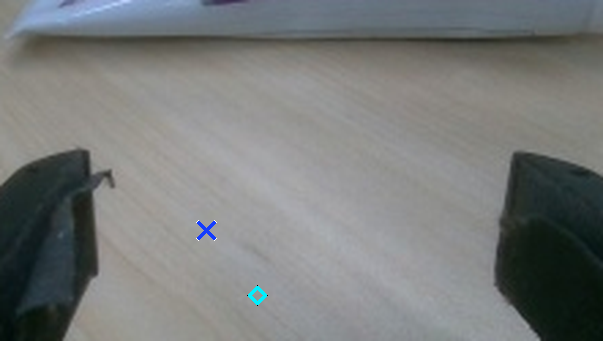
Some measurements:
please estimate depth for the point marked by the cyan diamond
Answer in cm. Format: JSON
{"answer_cm": 14.7}
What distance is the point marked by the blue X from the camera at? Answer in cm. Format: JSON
{"answer_cm": 15.8}
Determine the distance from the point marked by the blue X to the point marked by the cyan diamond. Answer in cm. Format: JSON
{"answer_cm": 2.4}
